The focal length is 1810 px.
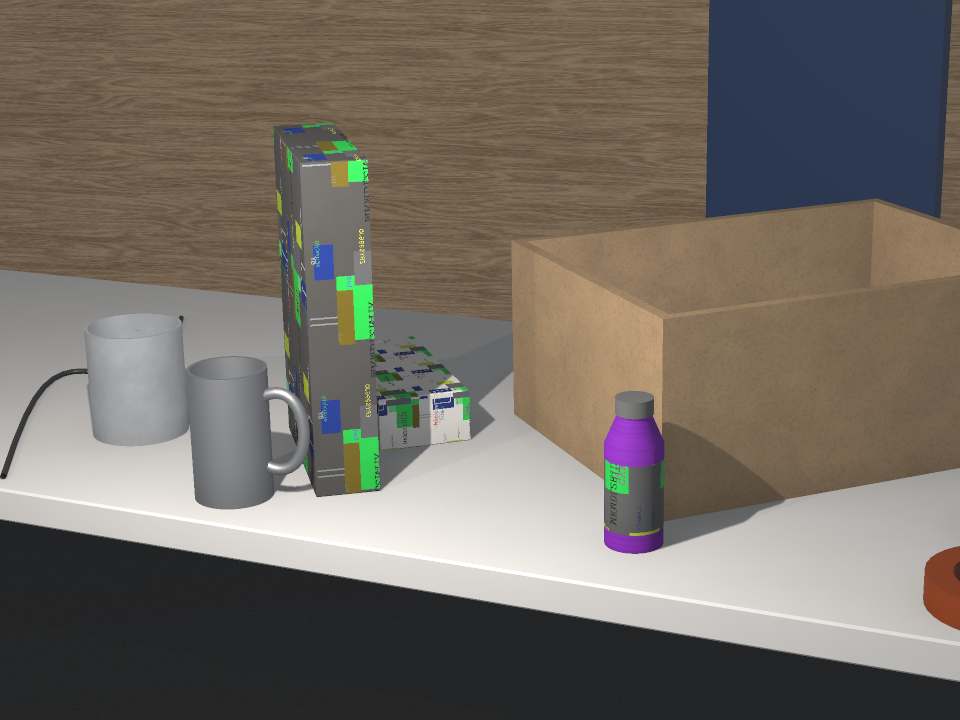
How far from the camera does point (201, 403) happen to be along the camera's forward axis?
1486 millimetres

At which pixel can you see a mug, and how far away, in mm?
(136, 379), 1645 mm

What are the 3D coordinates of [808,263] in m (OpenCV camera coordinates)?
(0.326, -0.096, 1.799)

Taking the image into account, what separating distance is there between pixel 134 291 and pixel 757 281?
808 mm

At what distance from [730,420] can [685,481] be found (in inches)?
2.41

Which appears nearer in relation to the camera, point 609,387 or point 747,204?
point 609,387

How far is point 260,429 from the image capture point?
1.503 meters

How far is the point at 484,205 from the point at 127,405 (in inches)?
120.23

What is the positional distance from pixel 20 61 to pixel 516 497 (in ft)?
12.081

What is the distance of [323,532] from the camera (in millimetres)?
1456

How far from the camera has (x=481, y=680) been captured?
2.806 m

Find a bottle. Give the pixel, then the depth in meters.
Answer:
[634, 477], 1.384 meters

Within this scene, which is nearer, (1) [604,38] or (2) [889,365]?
(2) [889,365]

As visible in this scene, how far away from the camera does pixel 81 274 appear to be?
4.998 m

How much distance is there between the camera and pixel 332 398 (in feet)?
4.949

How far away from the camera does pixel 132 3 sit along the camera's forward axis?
15.522 feet

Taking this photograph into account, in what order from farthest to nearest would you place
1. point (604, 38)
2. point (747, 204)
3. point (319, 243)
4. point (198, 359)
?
1. point (604, 38)
2. point (747, 204)
3. point (198, 359)
4. point (319, 243)

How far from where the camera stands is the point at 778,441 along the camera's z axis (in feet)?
4.877

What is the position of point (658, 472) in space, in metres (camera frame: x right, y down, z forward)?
(0.137, 0.086, 1.391)
